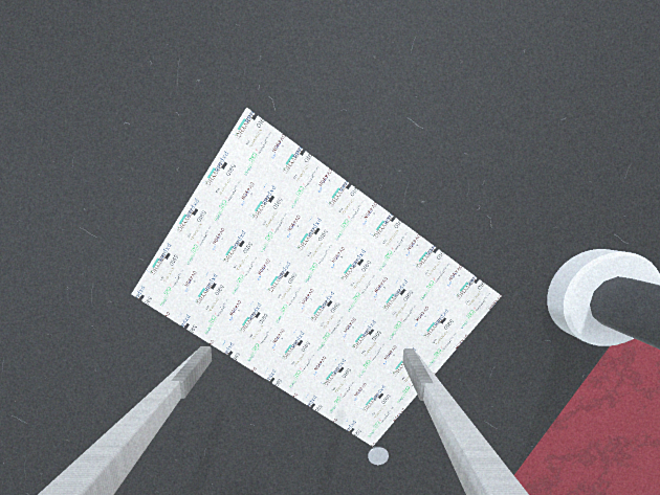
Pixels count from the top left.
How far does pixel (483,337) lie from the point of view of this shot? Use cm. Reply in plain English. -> Seen from the camera, pixel (483,337) lies at a depth of 25.1 centimeters.
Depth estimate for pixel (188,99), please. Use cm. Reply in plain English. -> Pixel (188,99) lies at roughly 21.7 centimeters from the camera.
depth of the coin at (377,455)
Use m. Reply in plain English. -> The camera sees the coin at (377,455) at a depth of 0.269 meters.
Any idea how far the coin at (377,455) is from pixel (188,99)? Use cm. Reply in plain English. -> Going straight from the coin at (377,455) to pixel (188,99) covers 40.0 centimeters.
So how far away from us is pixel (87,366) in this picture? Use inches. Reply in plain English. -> In this image, the depth of pixel (87,366) is roughly 10.0 inches.
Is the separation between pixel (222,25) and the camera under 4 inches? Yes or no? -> no
